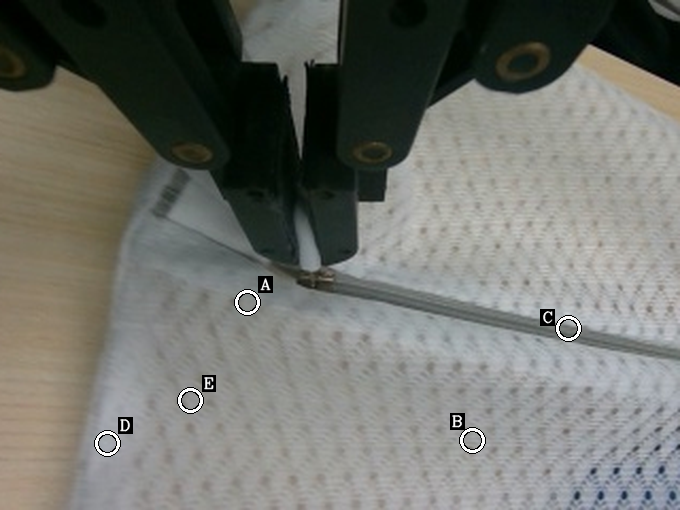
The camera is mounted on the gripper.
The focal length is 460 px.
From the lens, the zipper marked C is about sixteen centimetres away.
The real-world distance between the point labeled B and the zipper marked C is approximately five centimetres.
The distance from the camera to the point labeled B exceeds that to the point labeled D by three centimetres.
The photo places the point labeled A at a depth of ten centimetres.
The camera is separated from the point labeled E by twelve centimetres.
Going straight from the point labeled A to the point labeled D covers five centimetres.
